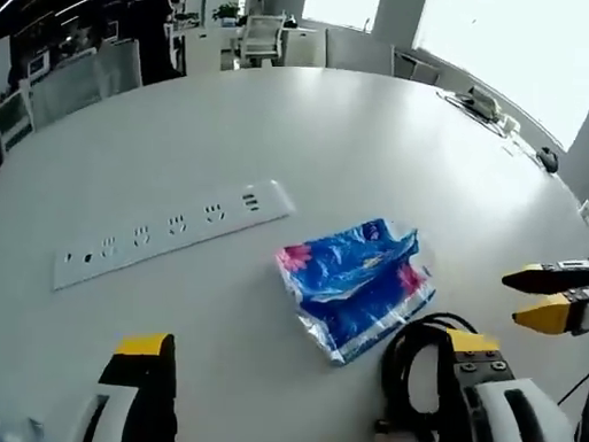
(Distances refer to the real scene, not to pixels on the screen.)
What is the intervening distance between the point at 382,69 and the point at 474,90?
514 mm

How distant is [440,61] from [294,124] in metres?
2.146

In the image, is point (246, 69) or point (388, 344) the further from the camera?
point (246, 69)

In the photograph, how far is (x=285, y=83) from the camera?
55.7cm

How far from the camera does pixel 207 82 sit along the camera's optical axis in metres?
0.532

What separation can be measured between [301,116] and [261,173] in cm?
19.2

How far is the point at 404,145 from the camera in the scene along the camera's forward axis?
0.410 m

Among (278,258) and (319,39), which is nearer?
(278,258)

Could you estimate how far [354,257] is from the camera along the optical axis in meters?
0.223

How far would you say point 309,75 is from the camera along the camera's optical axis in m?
0.647

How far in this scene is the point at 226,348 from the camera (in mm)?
163

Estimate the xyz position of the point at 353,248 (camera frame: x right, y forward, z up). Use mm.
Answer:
(57, 230, -27)

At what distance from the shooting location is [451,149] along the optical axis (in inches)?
17.71

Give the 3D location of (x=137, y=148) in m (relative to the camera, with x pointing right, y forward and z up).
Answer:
(-0.252, 0.315, 0.116)

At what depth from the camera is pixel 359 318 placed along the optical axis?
183mm

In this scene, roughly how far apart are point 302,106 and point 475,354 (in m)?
0.491

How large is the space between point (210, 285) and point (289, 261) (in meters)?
0.073

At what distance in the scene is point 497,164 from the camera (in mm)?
478

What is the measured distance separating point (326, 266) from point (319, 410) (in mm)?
124

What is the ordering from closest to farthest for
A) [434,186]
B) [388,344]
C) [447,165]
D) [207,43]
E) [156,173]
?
[388,344] → [156,173] → [434,186] → [447,165] → [207,43]

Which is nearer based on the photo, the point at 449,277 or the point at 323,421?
the point at 323,421

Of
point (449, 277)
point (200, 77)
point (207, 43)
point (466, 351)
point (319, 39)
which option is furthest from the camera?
point (319, 39)

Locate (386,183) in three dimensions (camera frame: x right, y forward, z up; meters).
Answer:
(0.128, 0.320, 0.054)
